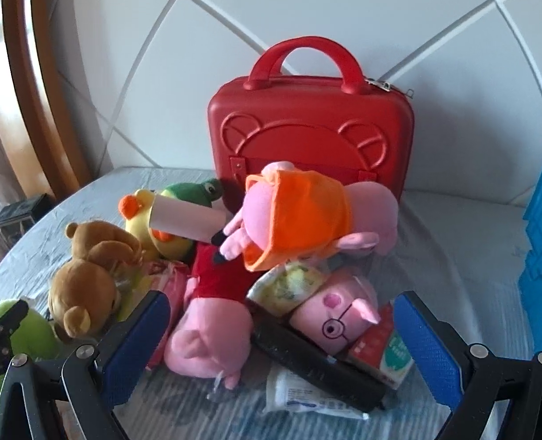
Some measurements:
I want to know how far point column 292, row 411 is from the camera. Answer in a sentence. The distance from the camera to point column 292, row 411 is 23.7 cm.
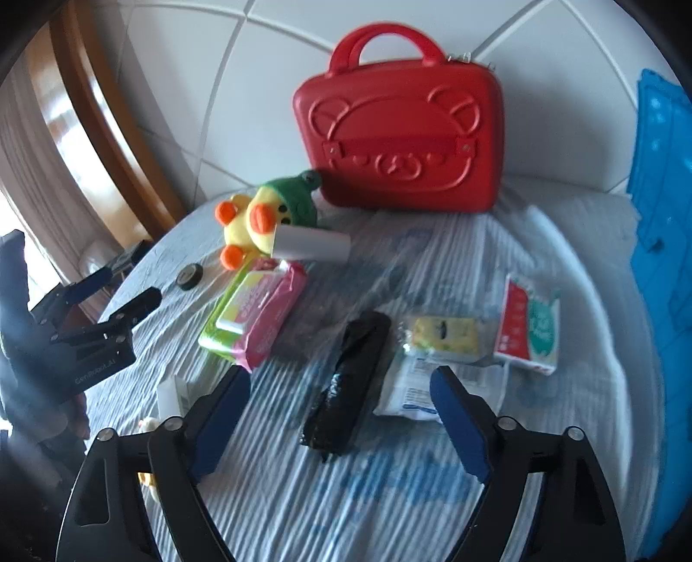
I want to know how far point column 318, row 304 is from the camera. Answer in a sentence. The distance from the camera to point column 318, row 304 is 33.6 cm.
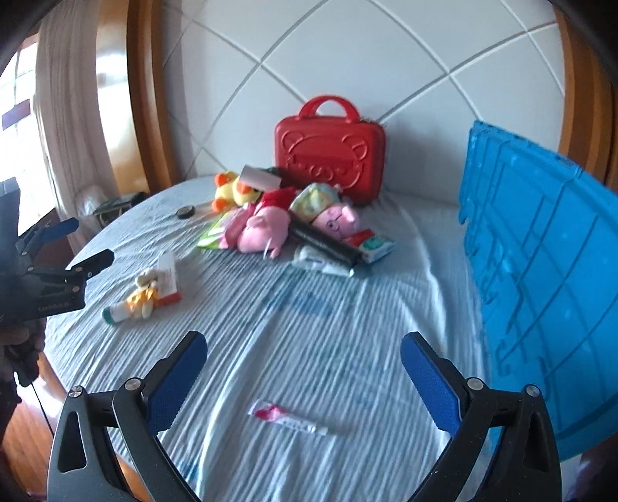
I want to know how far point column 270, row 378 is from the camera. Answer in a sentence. The distance from the camera to point column 270, row 378 is 28.8 cm.
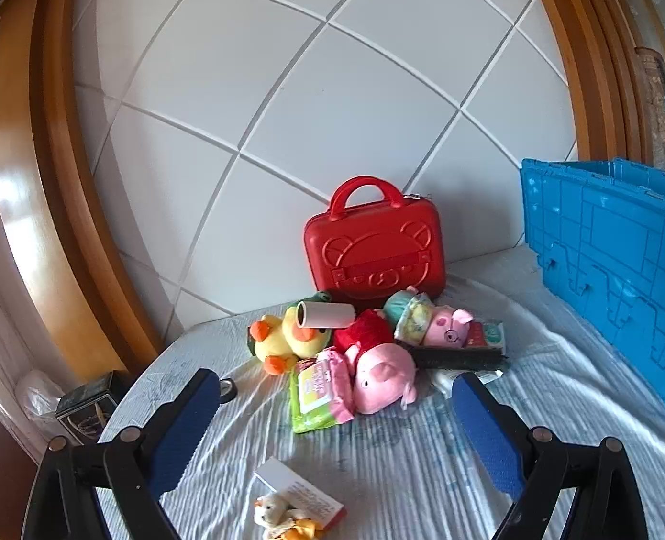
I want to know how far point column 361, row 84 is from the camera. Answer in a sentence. The distance from the camera to point column 361, row 84 is 63.2 cm.
